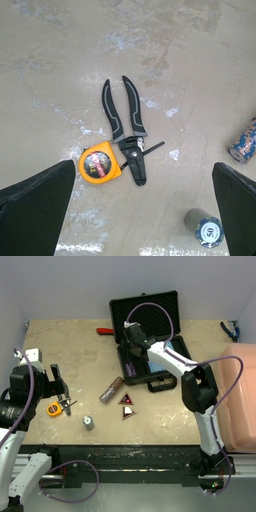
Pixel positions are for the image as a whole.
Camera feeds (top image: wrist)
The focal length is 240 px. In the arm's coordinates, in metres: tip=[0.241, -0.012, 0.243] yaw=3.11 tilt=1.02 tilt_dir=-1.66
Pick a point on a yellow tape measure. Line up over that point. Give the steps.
Yellow tape measure: pixel (97, 164)
Where the gripper would land: (133, 167)
Error right in the picture ≈ -0.054 m
Error up in the picture ≈ 0.005 m
Picture right, in the arm's axes = (cos(yaw), sin(yaw)) = (cos(3.11), sin(3.11)) = (-1.000, 0.032)
Picture up, in the arm's axes = (-sin(yaw), cos(yaw)) = (-0.032, -1.000)
Move = error right × picture right + error up × picture up = -0.054 × (-1.000, 0.032) + 0.005 × (-0.032, -1.000) = (0.054, -0.007) m
Target = tip + move = (0.241, -0.012) + (0.054, -0.007) = (0.295, -0.019) m
Distance to move = √(0.054² + (-0.007)²) = 0.054 m
Lined up before the move (within 0.02 m)? 0.054 ≥ 0.02, so no
